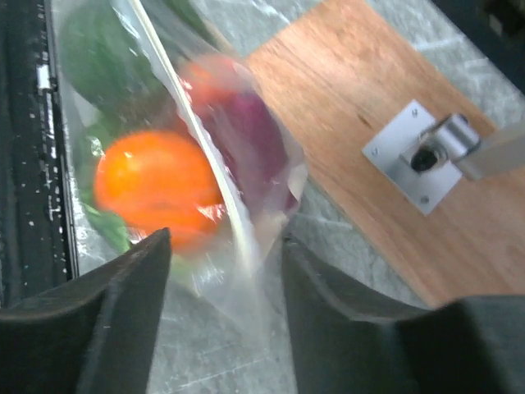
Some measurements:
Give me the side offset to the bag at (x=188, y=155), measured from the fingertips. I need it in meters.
left 0.021 meters
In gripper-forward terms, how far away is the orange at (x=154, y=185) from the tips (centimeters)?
4.8 centimeters
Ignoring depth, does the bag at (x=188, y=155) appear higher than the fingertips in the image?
yep
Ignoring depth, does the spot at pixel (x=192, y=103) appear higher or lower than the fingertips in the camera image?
higher
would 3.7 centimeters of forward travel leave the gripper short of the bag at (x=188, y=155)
yep
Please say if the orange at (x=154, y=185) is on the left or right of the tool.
left
